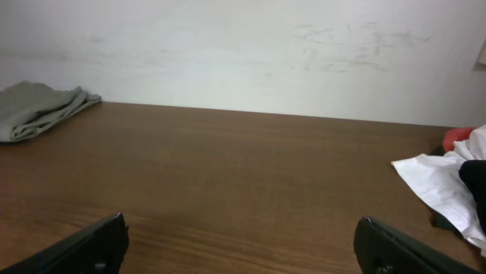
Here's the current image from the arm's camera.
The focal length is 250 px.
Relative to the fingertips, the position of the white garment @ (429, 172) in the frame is higher.
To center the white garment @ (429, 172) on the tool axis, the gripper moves 29.9 cm to the right and 14.3 cm down.
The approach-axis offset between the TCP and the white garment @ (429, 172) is 26.0 cm.
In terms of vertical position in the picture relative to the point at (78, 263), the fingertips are further up.
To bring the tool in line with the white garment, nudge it right.
